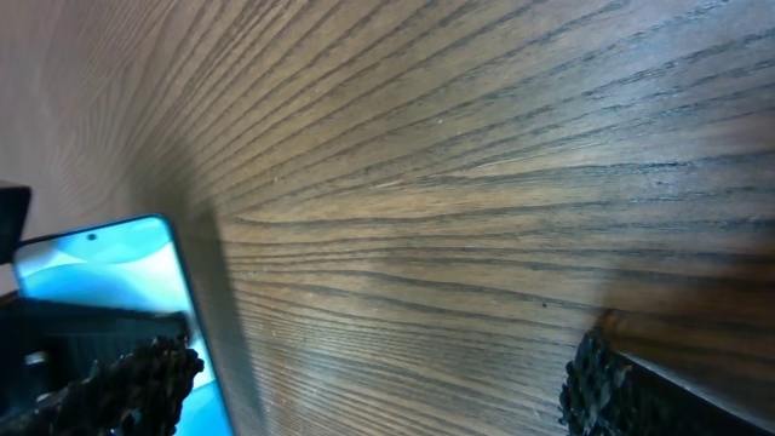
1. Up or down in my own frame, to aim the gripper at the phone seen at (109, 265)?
Shift down.
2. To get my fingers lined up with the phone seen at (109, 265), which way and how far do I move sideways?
Best guess: 142 millimetres to the left.
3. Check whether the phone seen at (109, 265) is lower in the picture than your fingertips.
No.
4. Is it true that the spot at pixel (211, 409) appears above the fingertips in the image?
No.
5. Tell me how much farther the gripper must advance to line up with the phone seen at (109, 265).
99 millimetres.
